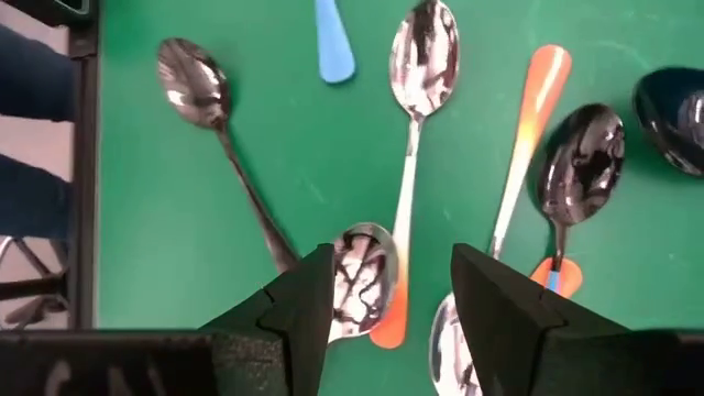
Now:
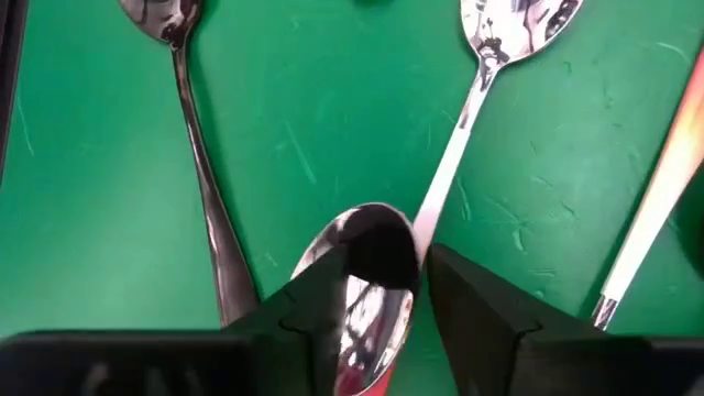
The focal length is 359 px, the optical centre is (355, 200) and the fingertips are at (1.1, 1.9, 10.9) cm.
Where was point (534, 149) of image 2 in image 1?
[450, 160]
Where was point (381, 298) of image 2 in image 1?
[374, 273]
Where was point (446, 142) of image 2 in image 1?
[403, 166]
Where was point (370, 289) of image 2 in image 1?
[364, 266]
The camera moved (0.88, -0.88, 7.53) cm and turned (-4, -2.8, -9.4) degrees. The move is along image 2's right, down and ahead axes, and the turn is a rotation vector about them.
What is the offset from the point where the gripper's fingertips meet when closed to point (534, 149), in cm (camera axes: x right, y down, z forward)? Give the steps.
Match in image 1: (450, 160)
Lens distortion: small
Without the rotation = (450, 160) rotated by (4, 2.8, 9.4) degrees = (477, 152)
Parallax in x = 477 - 534 = -57 px
Pixels from centre = 477 - 355 = 122 px
Depth = (focal length * move right - pixels from centre * move ahead) / parallax = (359 * 0.88 - 122 * 7.53) / (-57) = (315.92 - 918.66) / (-57) = -602.74 / (-57) = 10.6 cm
Right of the camera = (x - centre x) * depth / focal length = (534 - 355) * 10.6 / 359 = 5.3 cm
Down from the camera = (y - centre y) * depth / focal length = (149 - 200) * 10.6 / 359 = -1.5 cm
From the fingertips = (right, down, depth) - fingertips = (5.3, -1.5, 10.6) - (1.1, 1.9, 10.9) = (4.2, -3.4, -0.3) cm
Between the fingers? no
